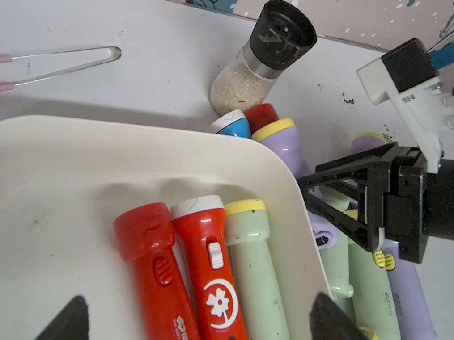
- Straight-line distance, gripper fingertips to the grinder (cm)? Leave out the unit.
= 25.3
